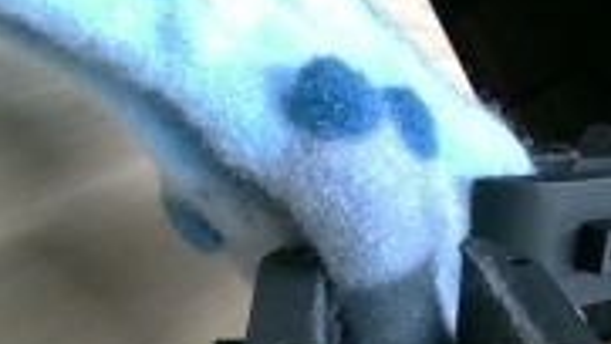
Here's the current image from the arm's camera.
Point (32, 251) appears at a camera distance of 5.7 in.
As the crow flies, point (373, 231) to point (153, 308) is 3.6 in.
distance from point (143, 15) to point (278, 123) is roughly 0.7 in
The distance between the lens and point (373, 231) is 3.3 in.
Ranking point (79, 150) and point (143, 15) by depth, the farther comes out as point (79, 150).
Measured from the camera, the farther of point (187, 288) and point (278, 123) is point (187, 288).
